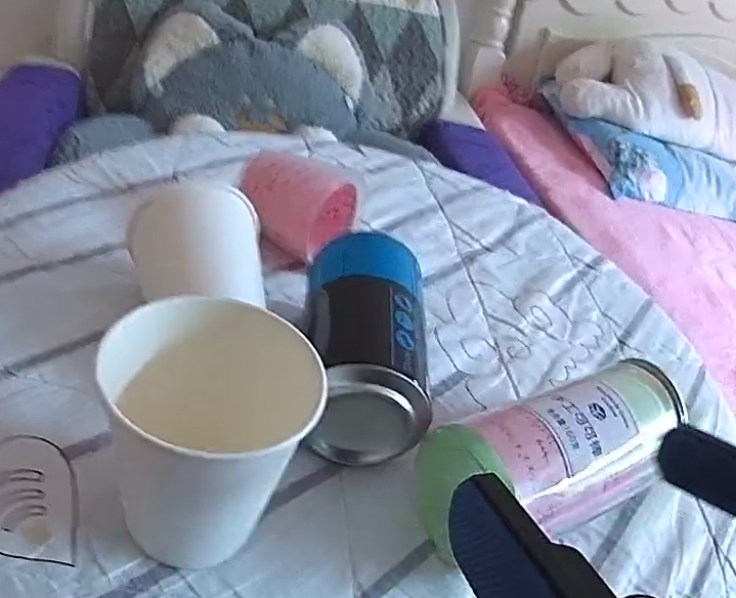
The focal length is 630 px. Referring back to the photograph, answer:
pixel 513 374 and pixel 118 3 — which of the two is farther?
pixel 118 3

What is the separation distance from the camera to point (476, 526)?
109 millimetres

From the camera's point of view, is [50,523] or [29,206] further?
[29,206]

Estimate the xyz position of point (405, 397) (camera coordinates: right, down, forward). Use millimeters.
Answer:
(17, 40, 261)

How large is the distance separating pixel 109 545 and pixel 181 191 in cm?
17.7

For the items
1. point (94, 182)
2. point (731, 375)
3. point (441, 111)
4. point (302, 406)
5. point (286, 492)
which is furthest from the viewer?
point (441, 111)

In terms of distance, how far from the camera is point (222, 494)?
179mm

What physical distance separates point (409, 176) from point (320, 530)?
14.30 inches

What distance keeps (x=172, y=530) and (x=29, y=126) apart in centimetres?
77.0

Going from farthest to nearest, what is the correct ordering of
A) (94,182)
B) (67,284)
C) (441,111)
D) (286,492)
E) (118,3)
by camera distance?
(441,111) > (118,3) > (94,182) > (67,284) > (286,492)

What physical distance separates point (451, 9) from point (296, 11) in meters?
0.326

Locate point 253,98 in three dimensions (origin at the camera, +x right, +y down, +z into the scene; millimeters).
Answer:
(-168, -312, 937)

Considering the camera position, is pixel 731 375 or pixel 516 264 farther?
pixel 731 375

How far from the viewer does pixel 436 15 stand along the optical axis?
112.3 cm

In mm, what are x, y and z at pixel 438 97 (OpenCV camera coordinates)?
(144, -366, 1130)

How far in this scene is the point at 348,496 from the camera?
271 millimetres

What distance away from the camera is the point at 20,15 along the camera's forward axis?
1.074 metres

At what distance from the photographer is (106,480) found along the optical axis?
0.774ft

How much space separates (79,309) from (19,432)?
88mm

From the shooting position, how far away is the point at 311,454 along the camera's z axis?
284 mm

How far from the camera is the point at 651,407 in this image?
27.7 cm

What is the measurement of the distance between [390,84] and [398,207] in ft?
2.224

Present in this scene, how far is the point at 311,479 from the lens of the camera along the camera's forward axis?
27.2 cm
